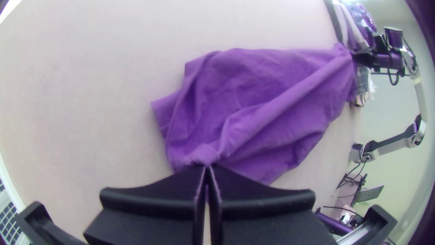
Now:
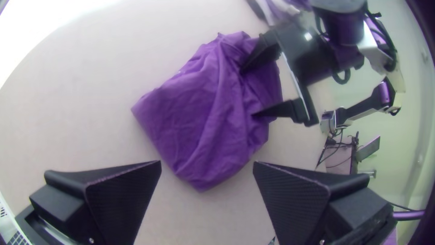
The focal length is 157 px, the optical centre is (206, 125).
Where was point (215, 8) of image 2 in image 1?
[314, 13]
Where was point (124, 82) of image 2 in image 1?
[249, 31]
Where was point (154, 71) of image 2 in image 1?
[275, 39]
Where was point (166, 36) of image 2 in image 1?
[285, 14]
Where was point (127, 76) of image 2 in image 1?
[252, 27]
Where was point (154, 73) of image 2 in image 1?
[275, 40]
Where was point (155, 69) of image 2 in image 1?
[276, 37]
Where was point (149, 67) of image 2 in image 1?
[272, 32]
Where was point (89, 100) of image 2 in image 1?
[205, 26]
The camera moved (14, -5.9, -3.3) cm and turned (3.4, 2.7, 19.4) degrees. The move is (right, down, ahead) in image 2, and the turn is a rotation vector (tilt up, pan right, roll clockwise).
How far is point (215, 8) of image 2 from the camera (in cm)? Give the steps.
Match in image 1: (314, 13)
Lens distortion: too large to triangulate
Estimated depth: about 31.9 cm
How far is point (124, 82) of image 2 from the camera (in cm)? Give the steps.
Match in image 1: (249, 31)
Lens distortion: too large to triangulate
Estimated depth: about 22.4 cm
